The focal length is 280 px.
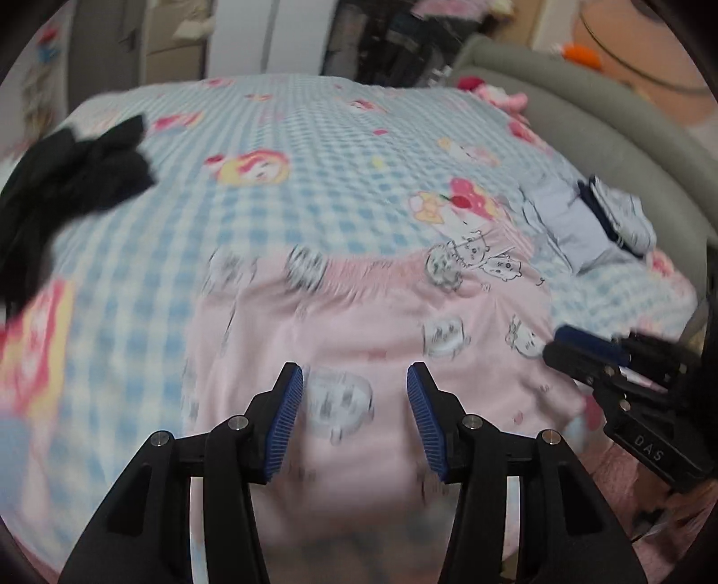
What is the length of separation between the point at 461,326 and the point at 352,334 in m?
0.08

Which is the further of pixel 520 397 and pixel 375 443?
pixel 520 397

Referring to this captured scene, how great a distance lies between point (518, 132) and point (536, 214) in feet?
1.56

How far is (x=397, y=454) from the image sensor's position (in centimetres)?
12.7

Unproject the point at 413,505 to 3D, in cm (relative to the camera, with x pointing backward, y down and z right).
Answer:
(-11.0, 10.6, 3.2)

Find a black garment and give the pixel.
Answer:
(67, 175)

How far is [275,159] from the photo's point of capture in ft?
1.07

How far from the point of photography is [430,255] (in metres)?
0.20

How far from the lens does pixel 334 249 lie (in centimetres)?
23.2

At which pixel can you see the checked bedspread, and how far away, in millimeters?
[314, 148], 380 millimeters

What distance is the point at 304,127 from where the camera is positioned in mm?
448

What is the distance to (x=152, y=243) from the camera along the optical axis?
186mm

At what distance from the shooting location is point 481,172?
18.91 inches

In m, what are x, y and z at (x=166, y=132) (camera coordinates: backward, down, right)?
(-0.366, -0.314, -0.354)

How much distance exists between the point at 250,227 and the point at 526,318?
0.827 ft

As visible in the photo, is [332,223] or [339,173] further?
[339,173]

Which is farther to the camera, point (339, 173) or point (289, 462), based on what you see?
point (339, 173)

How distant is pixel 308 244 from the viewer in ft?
0.73

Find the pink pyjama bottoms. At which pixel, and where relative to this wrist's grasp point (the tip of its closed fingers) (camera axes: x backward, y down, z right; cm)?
[368, 333], offset (-4.0, -1.3, 1.0)

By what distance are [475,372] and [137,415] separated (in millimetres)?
209
